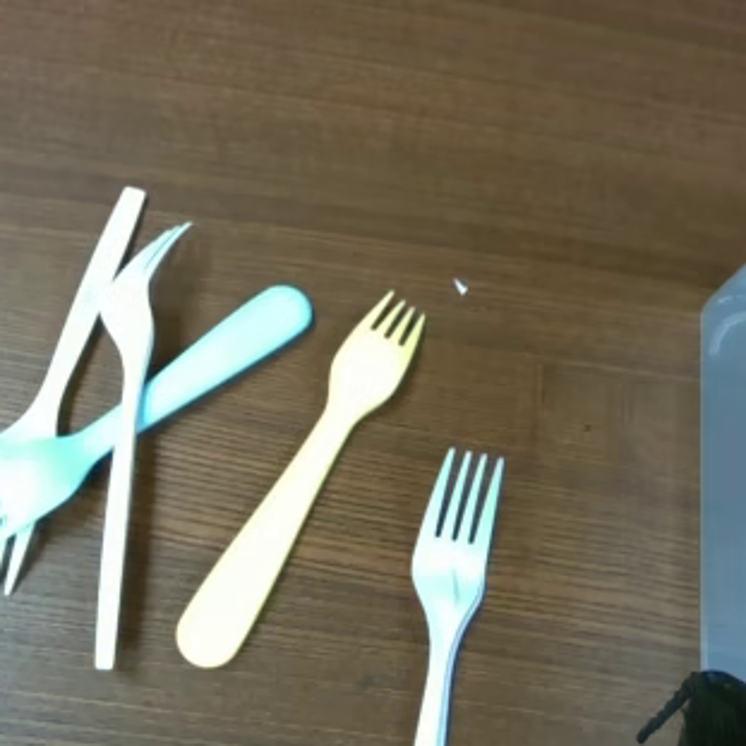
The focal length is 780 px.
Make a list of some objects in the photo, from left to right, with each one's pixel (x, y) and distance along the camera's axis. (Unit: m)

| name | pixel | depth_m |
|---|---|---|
| white plastic fork | [125, 313] | 0.291 |
| yellow fork | [370, 365] | 0.299 |

